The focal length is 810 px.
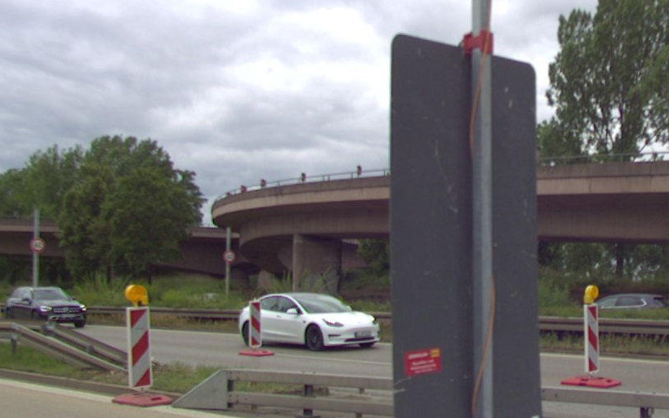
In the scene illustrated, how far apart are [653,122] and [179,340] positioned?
31.7 metres

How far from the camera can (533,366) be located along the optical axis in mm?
15544

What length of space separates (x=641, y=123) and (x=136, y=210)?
148ft

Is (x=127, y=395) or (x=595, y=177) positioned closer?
(x=127, y=395)

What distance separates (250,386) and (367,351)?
9.10 meters

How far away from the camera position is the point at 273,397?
11.1m

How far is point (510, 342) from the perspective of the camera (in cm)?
1944

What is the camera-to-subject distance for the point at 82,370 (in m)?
14.3

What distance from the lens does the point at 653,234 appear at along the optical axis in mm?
32298

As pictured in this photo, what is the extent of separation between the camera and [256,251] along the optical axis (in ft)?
250

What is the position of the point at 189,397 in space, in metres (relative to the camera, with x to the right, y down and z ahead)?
(-1.76, 2.29, 10.47)

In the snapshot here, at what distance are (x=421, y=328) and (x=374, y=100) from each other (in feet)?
67.8

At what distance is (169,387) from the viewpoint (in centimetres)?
1156

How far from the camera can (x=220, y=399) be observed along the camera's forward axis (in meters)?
10.2

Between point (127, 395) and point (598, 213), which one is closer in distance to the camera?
point (127, 395)

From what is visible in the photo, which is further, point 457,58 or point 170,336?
point 170,336

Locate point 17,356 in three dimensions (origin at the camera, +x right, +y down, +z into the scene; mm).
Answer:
(-5867, 2744, 16450)

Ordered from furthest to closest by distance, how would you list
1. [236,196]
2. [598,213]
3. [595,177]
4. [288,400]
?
[236,196] > [598,213] > [595,177] > [288,400]

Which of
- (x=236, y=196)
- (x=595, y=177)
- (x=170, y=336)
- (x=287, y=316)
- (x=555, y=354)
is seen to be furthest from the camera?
(x=236, y=196)

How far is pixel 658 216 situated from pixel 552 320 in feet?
51.9

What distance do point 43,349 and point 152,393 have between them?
5.29 meters

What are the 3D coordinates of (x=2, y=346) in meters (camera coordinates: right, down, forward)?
(-6.99, 2.92, 18.78)

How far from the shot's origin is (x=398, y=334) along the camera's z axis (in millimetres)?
22872
